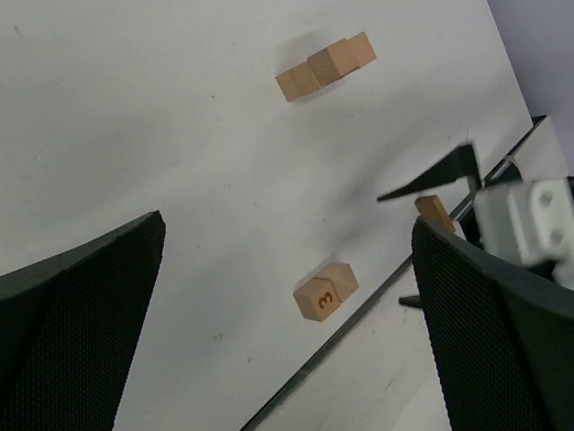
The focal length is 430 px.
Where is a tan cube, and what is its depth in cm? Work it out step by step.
Pixel: (317, 298)
Opposite edges: (308, 282), (326, 317)
Apparent size = sqrt((326 - 308)**2 + (317 - 282)**2) = 39 px
True size ~ 3.9 cm
Depth = focal length * true size / apparent size = 430 * 3.9 / 39 = 43.0 cm
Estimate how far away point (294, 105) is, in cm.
47.4
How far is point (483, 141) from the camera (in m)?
0.697
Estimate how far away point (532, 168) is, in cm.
77.4
